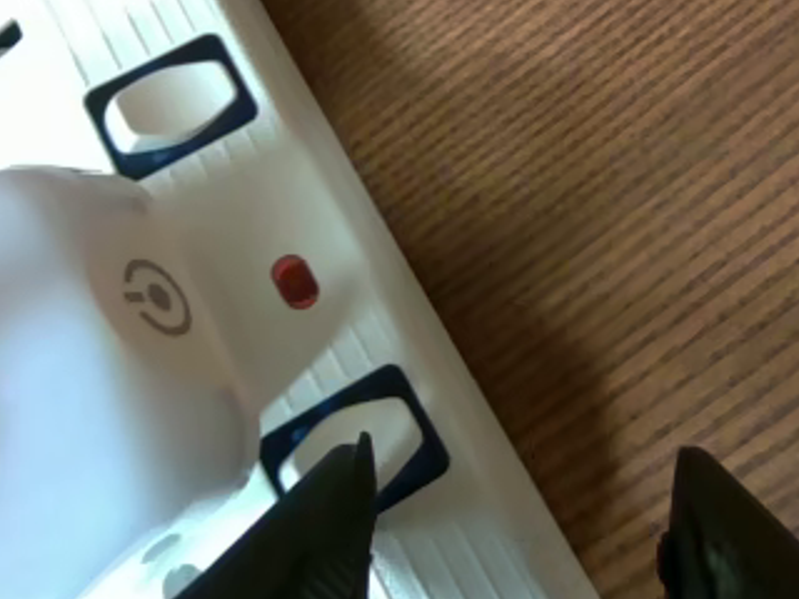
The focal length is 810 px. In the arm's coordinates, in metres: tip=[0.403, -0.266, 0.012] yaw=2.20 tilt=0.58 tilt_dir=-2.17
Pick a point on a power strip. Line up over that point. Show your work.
Power strip: at (43, 31)
Going straight down, the gripper lands at: (545, 457)
Offset right in the image ≈ -0.070 m
Offset up in the image ≈ 0.058 m
Image right, in the arm's axes = (cos(yaw), sin(yaw)) = (cos(2.20), sin(2.20)) = (-0.589, 0.808)
Image up, in the arm's axes = (-sin(yaw), cos(yaw)) = (-0.808, -0.589)
Move = offset right × image right + offset up × image up = -0.070 × (-0.589, 0.808) + 0.058 × (-0.808, -0.589) = (-0.006, -0.091) m
New position = tip + move = (0.403, -0.266) + (-0.006, -0.091) = (0.397, -0.357) m
Length of the move = √((-0.006)² + (-0.091)²) = 0.091 m
Lined up before moving (within 0.02 m)? 0.091 ≥ 0.02, so no
